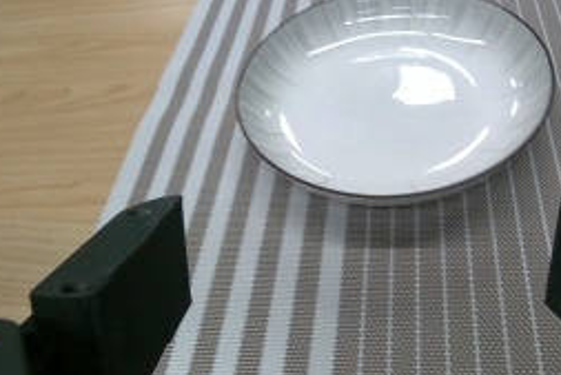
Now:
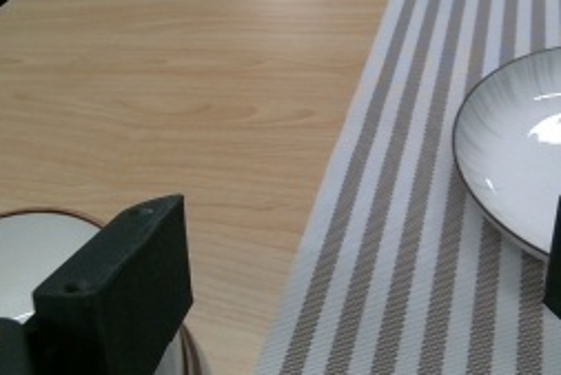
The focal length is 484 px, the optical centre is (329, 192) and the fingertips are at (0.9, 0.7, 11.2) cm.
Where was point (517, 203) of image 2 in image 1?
[307, 145]
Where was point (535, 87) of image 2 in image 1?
[330, 35]
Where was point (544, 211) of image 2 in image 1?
[337, 154]
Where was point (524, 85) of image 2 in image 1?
[318, 34]
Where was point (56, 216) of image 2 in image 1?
out of view
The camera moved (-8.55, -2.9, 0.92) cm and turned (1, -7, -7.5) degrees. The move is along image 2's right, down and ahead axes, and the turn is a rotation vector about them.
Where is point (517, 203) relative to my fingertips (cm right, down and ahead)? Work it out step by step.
In image 1: (307, 145)
Lens distortion: small
Corrected for the turn = (307, 145) rotated by (-1, 7, 7.5) degrees = (372, 155)
Parallax in x = 372 - 517 = -145 px
Pixels from centre = 372 - 329 = 43 px
Depth = (focal length × move right - pixels from centre × move ahead) / parallax = (484 × (-8.55) - 43 × 0.92) / (-145) = (-4138.2 - 39.56) / (-145) = -4177.76 / (-145) = 28.8 cm
Right of the camera = (x - centre x) × depth / focal length = (517 - 329) × 28.8 / 484 = 11.2 cm
Down from the camera = (y - centre y) × depth / focal length = (203 - 192) × 28.8 / 484 = 0.7 cm
Offset = (right, down, depth) - fingertips = (11.2, 0.7, 28.8) - (0.9, 0.7, 11.2) = (10.3, 0.0, 17.6) cm
If I closed now, would that point be between the fingertips? no
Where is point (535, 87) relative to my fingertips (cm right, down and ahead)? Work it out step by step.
In image 1: (330, 35)
Lens distortion: small
Corrected for the turn = (330, 35) rotated by (-1, 7, 7.5) degrees = (409, 48)
Parallax in x = 409 - 535 = -126 px
Pixels from centre = 409 - 329 = 80 px
Depth = (focal length × move right - pixels from centre × move ahead) / parallax = (484 × (-8.55) - 80 × 0.92) / (-126) = (-4138.2 - 73.6) / (-126) = -4211.8 / (-126) = 33.4 cm
Right of the camera = (x - centre x) × depth / focal length = (535 - 329) × 33.4 / 484 = 14.2 cm
Down from the camera = (y - centre y) × depth / focal length = (87 - 192) × 33.4 / 484 = -7.2 cm
Offset = (right, down, depth) - fingertips = (14.2, -7.2, 33.4) - (0.9, 0.7, 11.2) = (13.3, -7.9, 22.2) cm
If I closed now, would that point be between the fingertips? no
